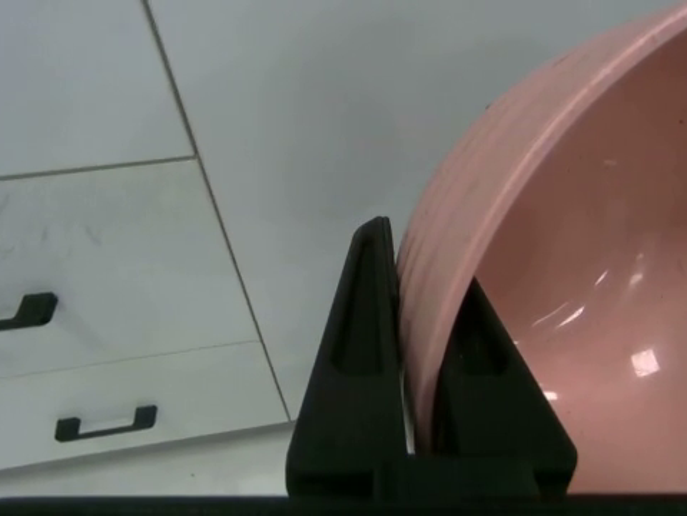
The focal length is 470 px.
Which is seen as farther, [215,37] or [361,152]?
[361,152]

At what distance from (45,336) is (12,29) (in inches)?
9.15

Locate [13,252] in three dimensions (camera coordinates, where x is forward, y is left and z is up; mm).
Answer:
(273, 187, 3)

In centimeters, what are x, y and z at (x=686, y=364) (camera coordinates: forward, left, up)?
(15.6, -12.0, -3.8)

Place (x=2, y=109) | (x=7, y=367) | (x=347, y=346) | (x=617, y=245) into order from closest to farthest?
(x=347, y=346)
(x=617, y=245)
(x=2, y=109)
(x=7, y=367)

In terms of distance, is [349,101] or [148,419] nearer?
[349,101]

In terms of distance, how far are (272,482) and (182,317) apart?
1.252 ft

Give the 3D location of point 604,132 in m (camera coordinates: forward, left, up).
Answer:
(0.131, -0.075, 0.036)

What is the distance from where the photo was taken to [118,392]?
1.392ft

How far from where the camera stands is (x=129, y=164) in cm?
23.5

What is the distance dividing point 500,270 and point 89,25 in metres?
0.18

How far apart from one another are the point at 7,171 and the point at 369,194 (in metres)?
0.18

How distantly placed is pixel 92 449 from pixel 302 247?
0.41 m

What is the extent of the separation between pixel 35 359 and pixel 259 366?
17.1 cm

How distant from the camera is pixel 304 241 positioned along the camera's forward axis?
0.969 feet

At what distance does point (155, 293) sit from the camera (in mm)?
317

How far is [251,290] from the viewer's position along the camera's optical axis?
0.33 m

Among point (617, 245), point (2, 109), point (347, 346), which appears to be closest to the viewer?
point (347, 346)

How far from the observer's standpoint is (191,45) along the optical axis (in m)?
0.19

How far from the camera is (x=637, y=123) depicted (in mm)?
130

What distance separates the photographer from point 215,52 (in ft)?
0.64

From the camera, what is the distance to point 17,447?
1.634ft
